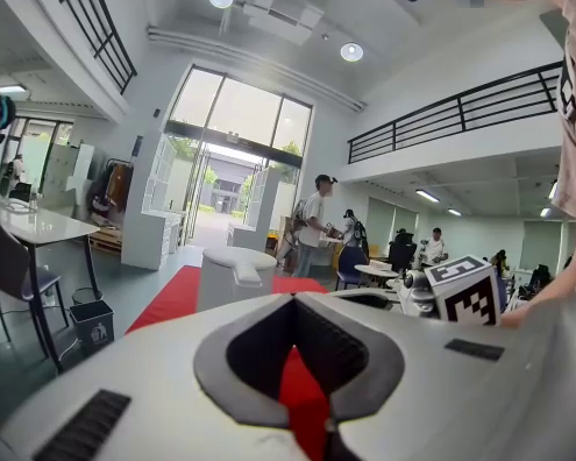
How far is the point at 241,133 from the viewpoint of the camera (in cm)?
339.1

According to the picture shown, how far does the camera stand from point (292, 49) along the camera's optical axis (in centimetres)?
283.3

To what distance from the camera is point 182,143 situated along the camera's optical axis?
300.2 centimetres

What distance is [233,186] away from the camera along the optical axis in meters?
3.657

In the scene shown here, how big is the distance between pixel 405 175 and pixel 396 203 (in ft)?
7.659

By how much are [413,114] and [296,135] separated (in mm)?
2587

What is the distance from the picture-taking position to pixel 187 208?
10.486 feet

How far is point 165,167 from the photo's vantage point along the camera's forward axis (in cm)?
227.0

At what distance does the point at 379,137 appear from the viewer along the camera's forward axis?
337.7 cm

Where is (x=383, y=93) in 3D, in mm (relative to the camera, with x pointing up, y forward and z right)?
(3218, 3160, 2332)

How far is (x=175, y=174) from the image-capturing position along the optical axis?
9.915ft

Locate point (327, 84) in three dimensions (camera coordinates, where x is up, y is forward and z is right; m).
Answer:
(3.644, 3.476, 1.022)

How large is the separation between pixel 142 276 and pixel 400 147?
460.2 cm

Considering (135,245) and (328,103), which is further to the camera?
(328,103)

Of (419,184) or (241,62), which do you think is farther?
(419,184)

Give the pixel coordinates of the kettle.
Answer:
[232, 274]

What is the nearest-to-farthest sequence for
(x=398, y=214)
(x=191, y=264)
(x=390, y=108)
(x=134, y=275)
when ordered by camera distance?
(x=134, y=275) < (x=191, y=264) < (x=390, y=108) < (x=398, y=214)

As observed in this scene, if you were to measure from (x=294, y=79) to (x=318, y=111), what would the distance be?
96.0 centimetres
